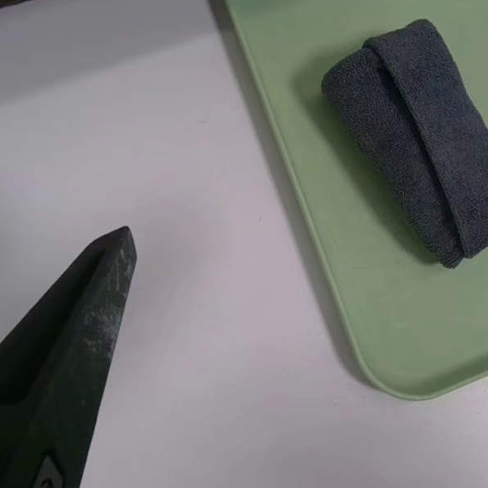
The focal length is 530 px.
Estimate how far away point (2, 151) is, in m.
0.271
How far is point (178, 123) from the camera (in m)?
0.282
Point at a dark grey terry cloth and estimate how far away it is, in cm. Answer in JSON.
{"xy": [395, 91], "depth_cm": 25.2}
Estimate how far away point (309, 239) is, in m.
0.285
